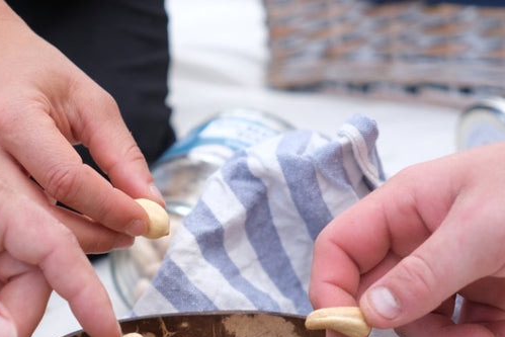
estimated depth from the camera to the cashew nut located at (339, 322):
54 centimeters
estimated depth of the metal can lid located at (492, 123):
82 centimeters
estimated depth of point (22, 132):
60 centimeters
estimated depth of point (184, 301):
65 centimeters
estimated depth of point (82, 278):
53 centimeters
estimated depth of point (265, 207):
67 centimeters
